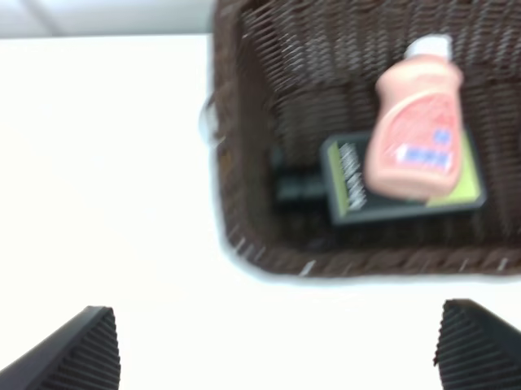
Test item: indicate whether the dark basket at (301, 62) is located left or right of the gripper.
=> Right
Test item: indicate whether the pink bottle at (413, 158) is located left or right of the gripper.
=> Right
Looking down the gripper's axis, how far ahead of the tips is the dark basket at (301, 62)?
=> ~12.0 inches
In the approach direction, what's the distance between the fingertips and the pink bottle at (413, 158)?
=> ~8.0 inches
